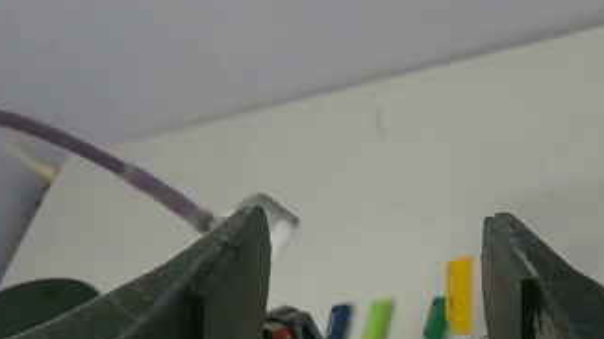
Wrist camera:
<question>My fingers vs the pen @ column 380, row 313: how far apart, left to right?</question>
<answer>For the pen @ column 380, row 313: 0.016m to the left.</answer>
